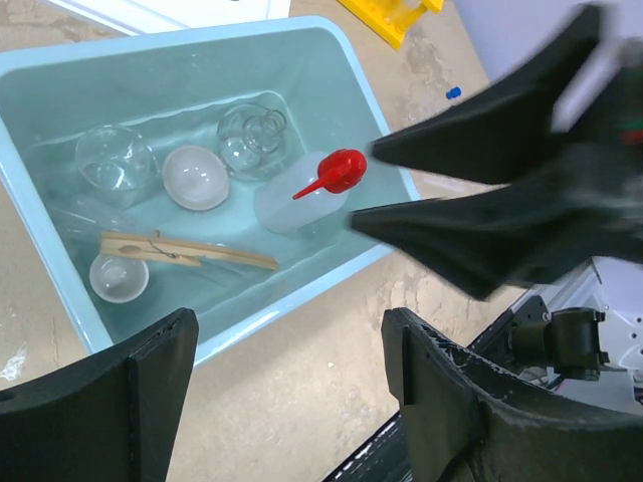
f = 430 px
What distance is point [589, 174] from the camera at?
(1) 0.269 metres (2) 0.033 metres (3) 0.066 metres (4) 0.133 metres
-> 4
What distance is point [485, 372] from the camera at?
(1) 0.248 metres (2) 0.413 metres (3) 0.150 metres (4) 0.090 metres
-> 4
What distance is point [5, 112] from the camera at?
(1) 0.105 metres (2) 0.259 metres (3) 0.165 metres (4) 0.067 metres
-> 2
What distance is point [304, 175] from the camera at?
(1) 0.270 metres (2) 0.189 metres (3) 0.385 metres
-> 3
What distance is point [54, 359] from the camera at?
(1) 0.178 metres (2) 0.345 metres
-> 2
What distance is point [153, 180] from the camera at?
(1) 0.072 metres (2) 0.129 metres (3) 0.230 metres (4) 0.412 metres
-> 4
